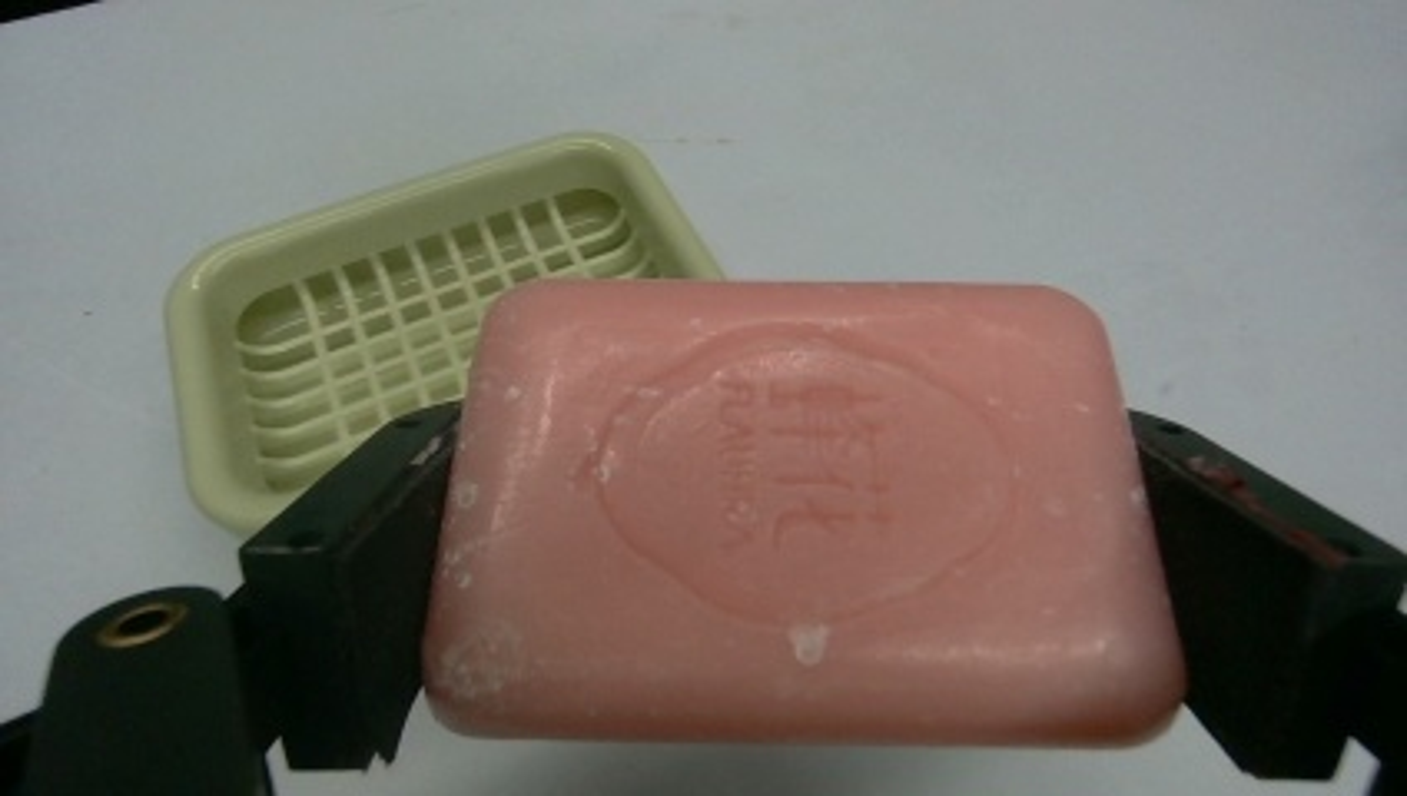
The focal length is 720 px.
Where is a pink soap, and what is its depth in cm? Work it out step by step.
Pixel: (798, 535)
Edge pixels: (448, 507), (1144, 517)
Size in pixels = √((1144 − 448)² + (517 − 507)²) = 696 px
Physical size ≈ 6.6 cm
Distance from the camera = focal length × physical size / size in pixels = 720 × 6.6 / 696 = 6.8 cm
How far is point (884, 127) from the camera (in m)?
0.25
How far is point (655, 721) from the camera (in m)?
0.06
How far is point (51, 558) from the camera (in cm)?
16.6
